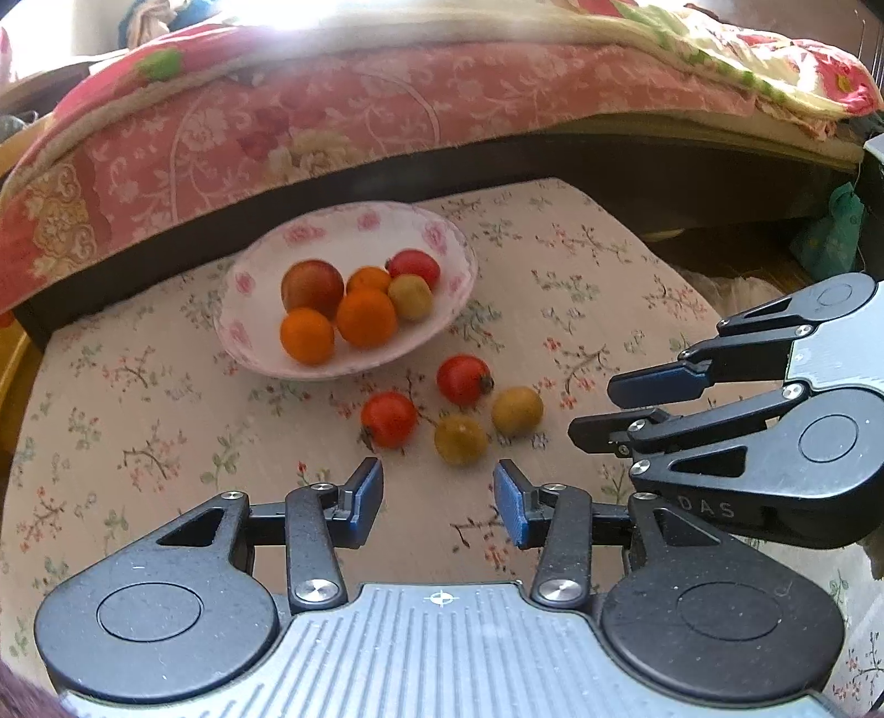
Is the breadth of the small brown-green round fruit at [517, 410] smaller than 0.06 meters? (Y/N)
Y.
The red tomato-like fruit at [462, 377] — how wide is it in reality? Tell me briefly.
0.028 meters or so.
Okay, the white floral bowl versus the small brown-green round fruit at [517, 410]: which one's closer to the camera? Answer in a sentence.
It's the small brown-green round fruit.
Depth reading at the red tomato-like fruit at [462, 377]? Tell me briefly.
0.219 meters from the camera.
